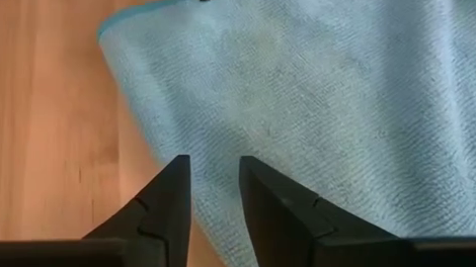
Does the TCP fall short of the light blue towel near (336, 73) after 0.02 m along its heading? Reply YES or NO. YES
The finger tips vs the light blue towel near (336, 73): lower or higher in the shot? lower
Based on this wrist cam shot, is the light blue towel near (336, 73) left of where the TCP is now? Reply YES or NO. NO
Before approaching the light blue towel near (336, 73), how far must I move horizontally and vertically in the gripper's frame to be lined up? 0.054 m right and 0.021 m up
